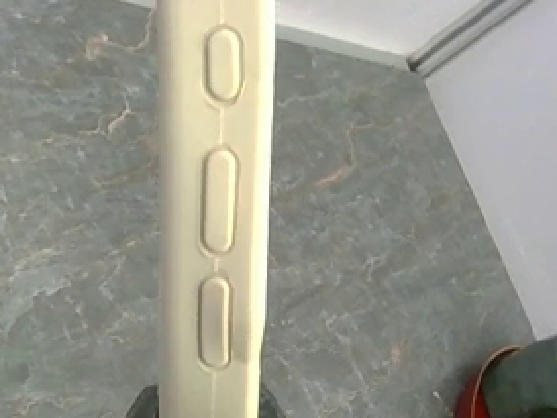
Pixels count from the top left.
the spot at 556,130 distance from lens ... 0.914 m
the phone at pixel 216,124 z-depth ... 0.084 m
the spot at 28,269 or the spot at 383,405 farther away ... The spot at 383,405
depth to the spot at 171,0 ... 0.082 m
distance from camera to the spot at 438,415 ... 0.680 m
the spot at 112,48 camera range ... 0.614 m
